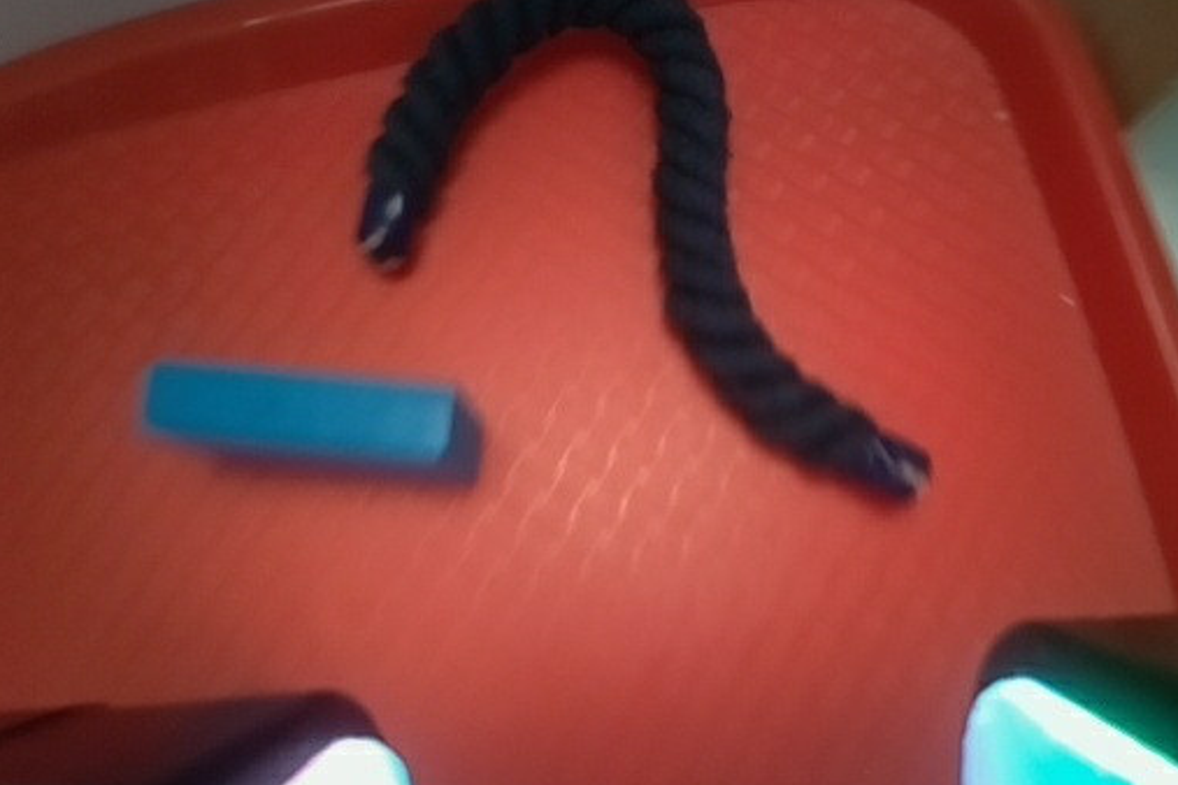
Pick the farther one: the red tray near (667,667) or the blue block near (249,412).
The red tray

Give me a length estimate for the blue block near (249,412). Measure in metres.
0.062 m

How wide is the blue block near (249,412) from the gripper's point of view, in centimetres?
1.6 cm

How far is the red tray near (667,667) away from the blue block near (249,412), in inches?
3.8 in

